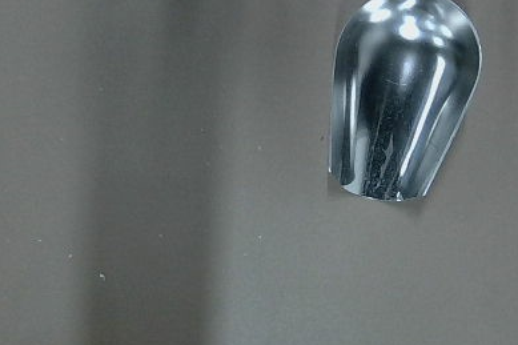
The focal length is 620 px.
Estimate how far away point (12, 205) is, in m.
0.437
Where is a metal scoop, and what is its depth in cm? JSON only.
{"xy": [408, 49], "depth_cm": 41.9}
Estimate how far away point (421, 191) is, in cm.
43.5
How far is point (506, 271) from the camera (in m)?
0.447
